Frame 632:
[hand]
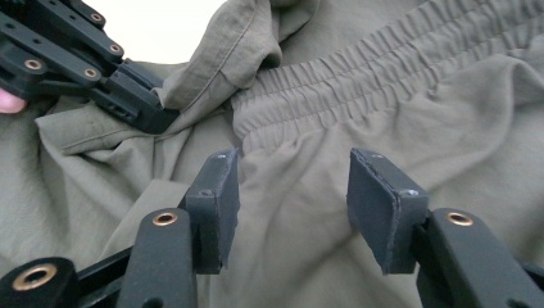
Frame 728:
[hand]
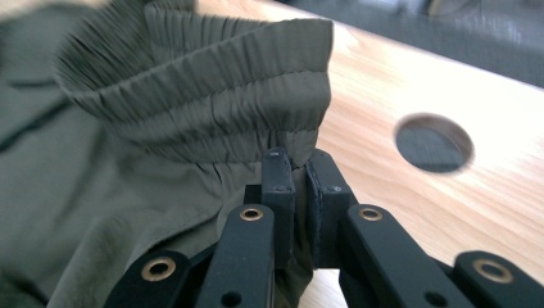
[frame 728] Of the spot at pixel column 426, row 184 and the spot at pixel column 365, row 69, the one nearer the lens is the spot at pixel column 426, row 184.
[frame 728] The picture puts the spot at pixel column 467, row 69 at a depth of 21.0 cm.
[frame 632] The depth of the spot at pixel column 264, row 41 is 16.3 cm.
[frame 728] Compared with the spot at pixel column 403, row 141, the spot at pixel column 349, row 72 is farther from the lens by 3.7 cm.
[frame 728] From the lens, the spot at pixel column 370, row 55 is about 23.0 cm away.
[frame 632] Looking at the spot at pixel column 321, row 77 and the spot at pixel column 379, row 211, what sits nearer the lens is the spot at pixel column 379, row 211.
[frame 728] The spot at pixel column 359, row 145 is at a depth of 18.8 cm.
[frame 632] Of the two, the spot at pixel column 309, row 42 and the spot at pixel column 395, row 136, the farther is the spot at pixel column 309, row 42.
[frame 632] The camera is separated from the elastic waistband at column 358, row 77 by 18.8 cm.
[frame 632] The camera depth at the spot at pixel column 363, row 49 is 19.5 cm.
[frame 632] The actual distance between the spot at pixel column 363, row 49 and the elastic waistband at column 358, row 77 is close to 2.4 cm.
